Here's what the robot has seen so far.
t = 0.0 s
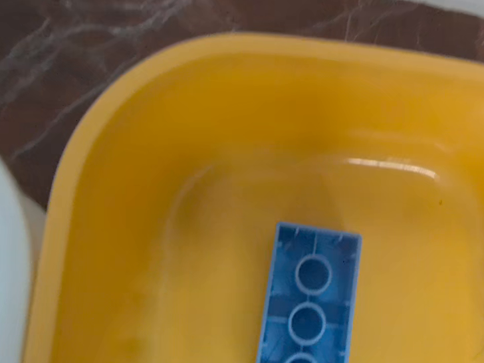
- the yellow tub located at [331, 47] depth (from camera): 5.2 inches
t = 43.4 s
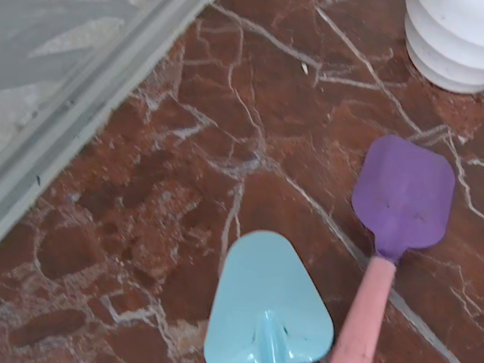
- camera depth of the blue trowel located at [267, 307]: 10.3 inches
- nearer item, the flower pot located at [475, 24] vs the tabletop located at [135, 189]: the flower pot
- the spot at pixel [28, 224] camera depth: 12.8 inches
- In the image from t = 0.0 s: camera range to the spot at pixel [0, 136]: 7.8 inches
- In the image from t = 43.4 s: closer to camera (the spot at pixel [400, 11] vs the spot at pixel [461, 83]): the spot at pixel [461, 83]
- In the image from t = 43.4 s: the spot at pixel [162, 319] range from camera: 11.5 inches
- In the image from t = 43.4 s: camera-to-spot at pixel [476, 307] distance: 10.8 inches
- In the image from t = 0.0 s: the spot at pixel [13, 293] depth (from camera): 4.7 inches
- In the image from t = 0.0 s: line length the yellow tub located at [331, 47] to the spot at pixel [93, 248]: 3.4 inches
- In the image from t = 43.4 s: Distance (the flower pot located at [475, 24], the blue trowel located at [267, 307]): 8.4 inches
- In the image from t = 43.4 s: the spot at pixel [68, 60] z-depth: 16.8 inches
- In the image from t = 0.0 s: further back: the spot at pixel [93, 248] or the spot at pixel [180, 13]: the spot at pixel [180, 13]
